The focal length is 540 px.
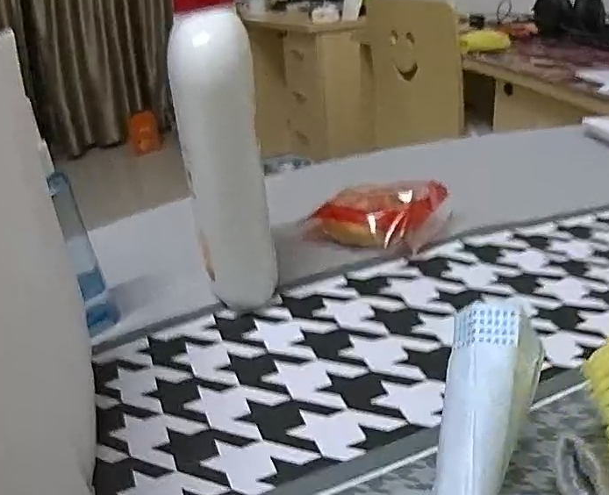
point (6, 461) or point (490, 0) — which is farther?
point (490, 0)

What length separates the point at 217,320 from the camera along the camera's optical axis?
0.904 feet

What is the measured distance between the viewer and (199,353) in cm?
25.4

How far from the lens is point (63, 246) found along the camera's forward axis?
0.225 metres

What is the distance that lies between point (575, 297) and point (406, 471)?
5.61 inches

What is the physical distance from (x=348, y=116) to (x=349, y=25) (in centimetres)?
31.2

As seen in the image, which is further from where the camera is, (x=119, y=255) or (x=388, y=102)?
(x=388, y=102)

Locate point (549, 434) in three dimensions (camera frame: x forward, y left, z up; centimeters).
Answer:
(18.1, -9.3, -6.9)

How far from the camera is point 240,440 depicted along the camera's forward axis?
0.664 ft

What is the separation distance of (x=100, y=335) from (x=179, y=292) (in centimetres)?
5.1

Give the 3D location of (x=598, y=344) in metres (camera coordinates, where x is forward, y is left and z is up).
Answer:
(0.221, -0.135, -0.041)

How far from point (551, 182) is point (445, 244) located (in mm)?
136

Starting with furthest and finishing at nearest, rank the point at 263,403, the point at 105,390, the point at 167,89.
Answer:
the point at 167,89 → the point at 105,390 → the point at 263,403

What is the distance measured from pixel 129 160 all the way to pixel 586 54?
271.9cm

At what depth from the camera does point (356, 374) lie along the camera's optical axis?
22.6 centimetres

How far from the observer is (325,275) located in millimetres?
298

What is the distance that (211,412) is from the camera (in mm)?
219

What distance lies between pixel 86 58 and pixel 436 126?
9.565 feet

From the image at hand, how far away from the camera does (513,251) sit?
0.300 meters

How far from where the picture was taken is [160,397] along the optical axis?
0.231 metres

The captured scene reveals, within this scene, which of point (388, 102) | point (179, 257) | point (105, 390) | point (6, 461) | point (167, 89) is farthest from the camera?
point (167, 89)

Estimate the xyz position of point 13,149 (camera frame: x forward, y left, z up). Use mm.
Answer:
(175, 106, 41)

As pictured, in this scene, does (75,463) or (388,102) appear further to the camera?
(388,102)
